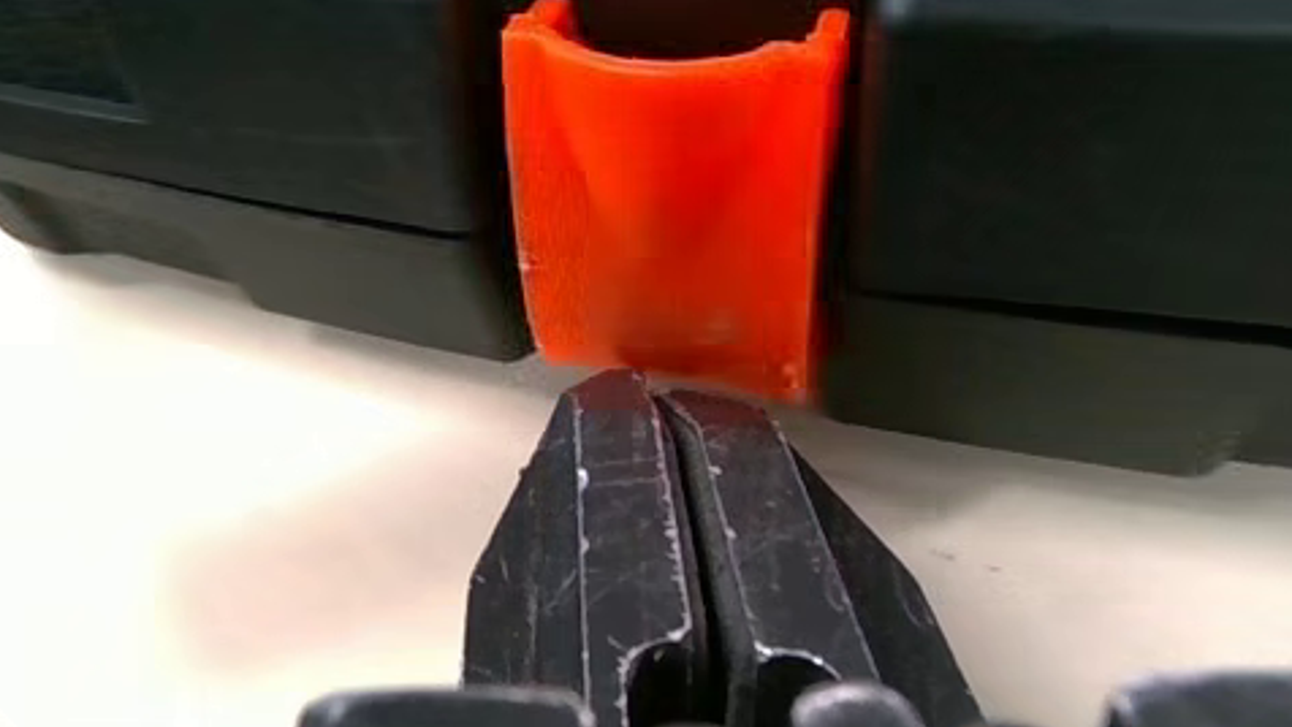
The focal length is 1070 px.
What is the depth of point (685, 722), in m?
0.064
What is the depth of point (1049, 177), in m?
0.080
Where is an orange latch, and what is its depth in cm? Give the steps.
Pixel: (663, 177)
Endpoints: (513, 175), (821, 206)
Span in the image = √((821 − 513)² + (206 − 175)²) = 310 px
True span ≈ 2.8 cm
Depth = focal length × true span ÷ span in the image = 1070 × 2.8 ÷ 310 = 9.7 cm
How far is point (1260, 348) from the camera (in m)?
0.088
